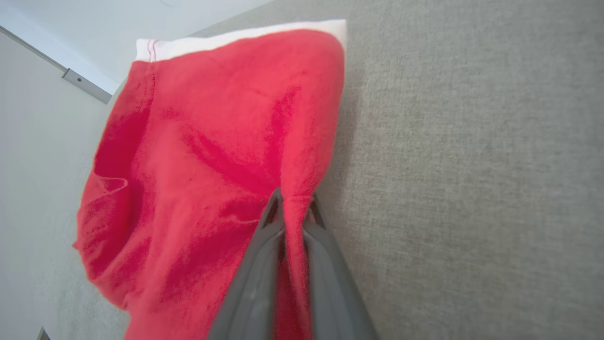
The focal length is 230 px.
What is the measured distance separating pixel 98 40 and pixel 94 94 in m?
0.299

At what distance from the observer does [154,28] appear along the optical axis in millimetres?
513

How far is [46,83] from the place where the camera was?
0.719 meters

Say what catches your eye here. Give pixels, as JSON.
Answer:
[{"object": "red cloth", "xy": [226, 156]}]

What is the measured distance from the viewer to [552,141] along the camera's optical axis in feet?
0.229

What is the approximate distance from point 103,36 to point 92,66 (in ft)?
0.679

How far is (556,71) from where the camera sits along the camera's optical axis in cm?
7.8

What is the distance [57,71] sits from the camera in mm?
737

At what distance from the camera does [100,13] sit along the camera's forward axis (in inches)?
20.38

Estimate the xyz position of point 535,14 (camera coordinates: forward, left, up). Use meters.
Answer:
(0.093, -0.102, 0.067)

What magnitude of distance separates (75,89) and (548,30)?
1.147m

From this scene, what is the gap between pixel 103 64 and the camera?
695 mm

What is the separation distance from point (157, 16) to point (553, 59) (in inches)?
24.82

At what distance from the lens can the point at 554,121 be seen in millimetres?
72

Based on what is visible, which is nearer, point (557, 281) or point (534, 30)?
point (557, 281)

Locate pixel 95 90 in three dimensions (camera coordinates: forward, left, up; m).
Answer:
(0.814, 0.746, 0.285)
